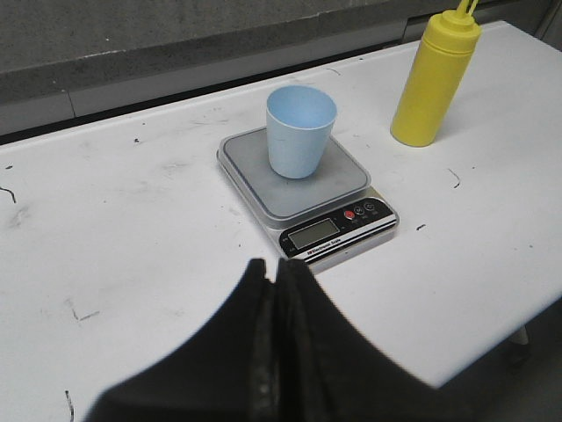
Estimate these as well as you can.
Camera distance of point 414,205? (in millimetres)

531 millimetres

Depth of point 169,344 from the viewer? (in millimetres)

383 millimetres

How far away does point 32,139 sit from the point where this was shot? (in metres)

0.549 metres

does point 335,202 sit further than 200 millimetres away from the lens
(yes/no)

yes

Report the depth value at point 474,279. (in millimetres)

461 millimetres

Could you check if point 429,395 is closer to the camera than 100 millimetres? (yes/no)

yes

